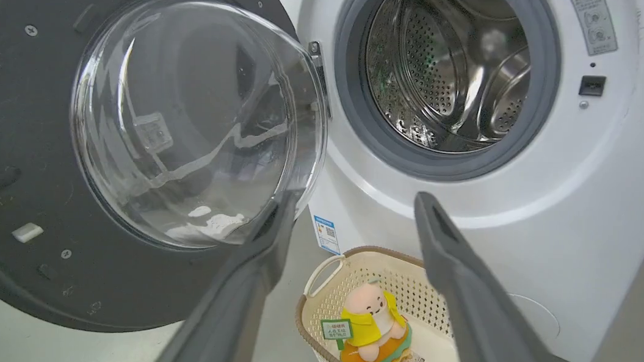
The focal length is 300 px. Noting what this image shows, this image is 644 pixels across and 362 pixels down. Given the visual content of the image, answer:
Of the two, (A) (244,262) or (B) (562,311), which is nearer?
(A) (244,262)

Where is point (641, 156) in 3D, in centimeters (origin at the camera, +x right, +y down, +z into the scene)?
(33.6, -2.6, 27.8)

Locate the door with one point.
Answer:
[19, 168]

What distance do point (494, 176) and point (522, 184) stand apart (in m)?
0.039

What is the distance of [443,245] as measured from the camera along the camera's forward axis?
0.082 metres

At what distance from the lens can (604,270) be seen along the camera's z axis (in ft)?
1.159

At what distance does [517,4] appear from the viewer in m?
0.310

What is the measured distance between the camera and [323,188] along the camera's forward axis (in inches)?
26.98

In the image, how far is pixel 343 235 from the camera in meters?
0.724

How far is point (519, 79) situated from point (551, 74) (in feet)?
1.254

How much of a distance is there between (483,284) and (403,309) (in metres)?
0.621

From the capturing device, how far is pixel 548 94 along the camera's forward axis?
12.91 inches

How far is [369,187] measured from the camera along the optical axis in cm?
60.2

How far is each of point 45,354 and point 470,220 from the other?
1026 millimetres

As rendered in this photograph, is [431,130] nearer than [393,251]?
No

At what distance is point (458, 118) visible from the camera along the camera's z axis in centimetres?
78.5

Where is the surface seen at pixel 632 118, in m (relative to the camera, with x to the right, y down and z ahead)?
(0.317, -0.065, 0.271)

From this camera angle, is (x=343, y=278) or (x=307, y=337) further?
(x=343, y=278)
